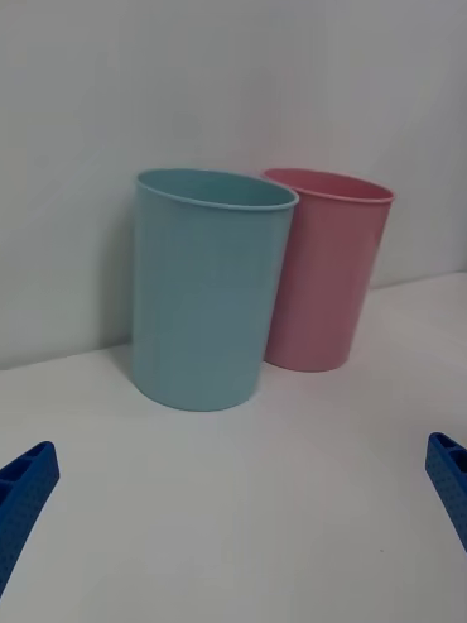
### Which is further off, the light blue bin at (206, 291) or the point at (442, 48)?
I think the point at (442, 48).

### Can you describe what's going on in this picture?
Two open-topped round containers, one light blue and one pink, stand side by side on a white surface against a pale wall. The light blue one is in front and partly overlaps the pink one. Blue gripper fingertips show at the lower left and right edges.

### Camera distance of the point at (313, 487)?
It's about 16.8 in away.

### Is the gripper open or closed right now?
The gripper is open, with its two fingers spread wide apart.

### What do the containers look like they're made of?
Smooth plastic, by the look of it

